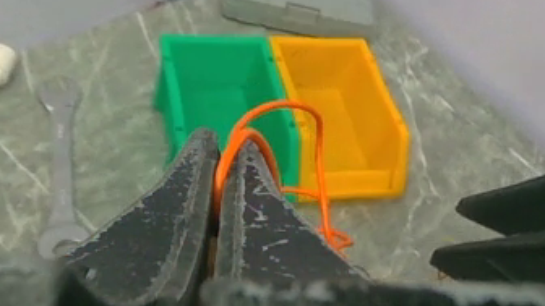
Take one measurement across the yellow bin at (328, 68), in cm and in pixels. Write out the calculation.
Actual size: about 19.1 cm
Edge pixels: (315, 37), (382, 196)
Apparent size = sqrt((382 - 315)^2 + (196 - 37)^2) = 173 px
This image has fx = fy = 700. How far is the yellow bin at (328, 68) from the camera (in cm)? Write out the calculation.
Depth = focal length * actual size / apparent size = 700 * 19.1 / 173 = 77.3 cm
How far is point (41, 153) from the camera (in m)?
0.69
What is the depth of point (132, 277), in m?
0.07
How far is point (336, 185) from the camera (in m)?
0.70
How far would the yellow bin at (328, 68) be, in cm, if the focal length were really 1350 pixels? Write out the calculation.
Depth = focal length * actual size / apparent size = 1350 * 19.1 / 173 = 149.0 cm
